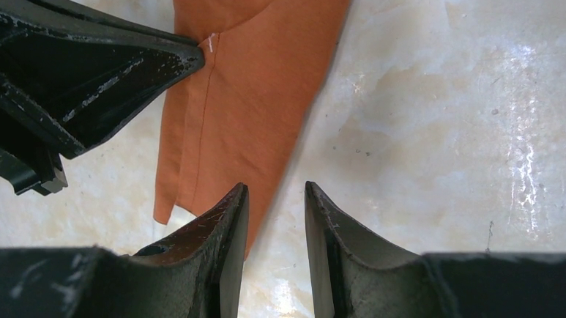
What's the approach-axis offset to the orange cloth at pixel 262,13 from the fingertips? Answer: 8.1 cm
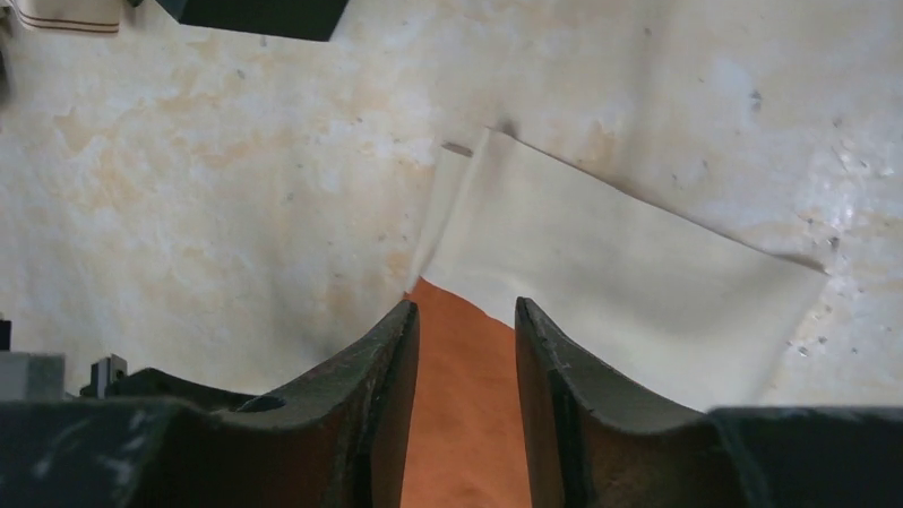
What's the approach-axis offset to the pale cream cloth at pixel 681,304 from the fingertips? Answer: 2.5 cm
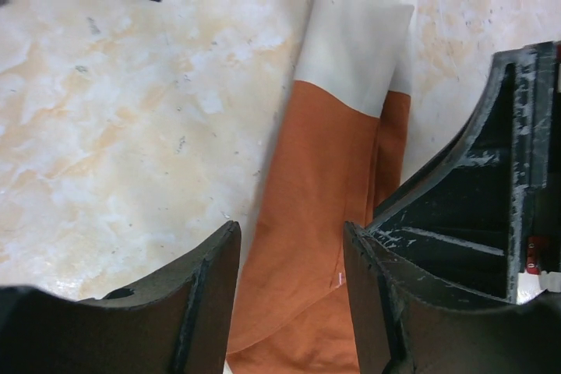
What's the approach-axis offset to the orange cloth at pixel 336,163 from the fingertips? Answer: 6.8 cm
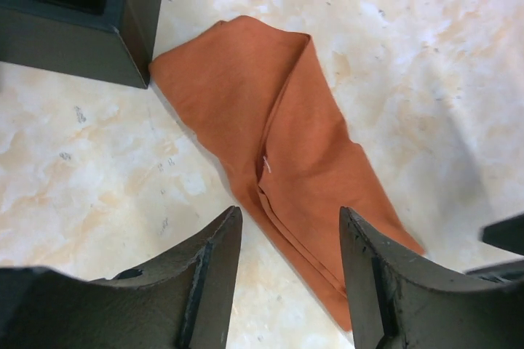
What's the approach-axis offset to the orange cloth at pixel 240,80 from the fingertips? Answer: 9.6 cm
